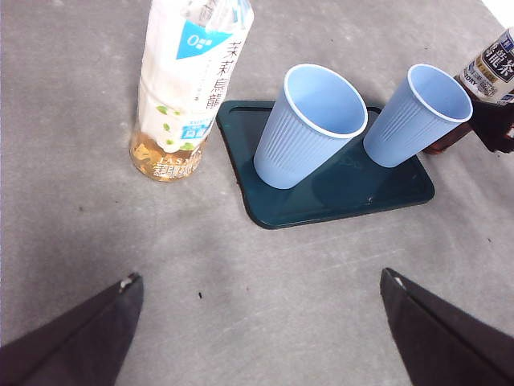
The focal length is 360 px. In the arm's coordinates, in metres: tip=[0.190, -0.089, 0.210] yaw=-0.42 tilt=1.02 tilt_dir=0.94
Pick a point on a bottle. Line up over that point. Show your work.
Bottle: at (195, 36)
Where the gripper would land: (180, 380)
Offset right in the image ≈ -0.038 m (measured parallel to the ground, though from here the point appears right of the landing spot)
Offset up in the image ≈ 0.155 m
Image right, in the arm's axes = (cos(yaw), sin(yaw)) = (cos(-0.42), sin(-0.42)) = (0.913, -0.408)
Image up, in the arm's axes = (-sin(yaw), cos(yaw)) = (0.408, 0.913)
Move = offset right * image right + offset up * image up = -0.038 * (0.913, -0.408) + 0.155 * (0.408, 0.913) = (0.029, 0.157) m
Goal = tip + move = (0.190, -0.089) + (0.029, 0.157) = (0.219, 0.068) m
Distance to move = sqrt(0.029^2 + 0.157^2) = 0.160 m
Lined up before moving (within 0.02 m)? 0.160 >= 0.02, so no
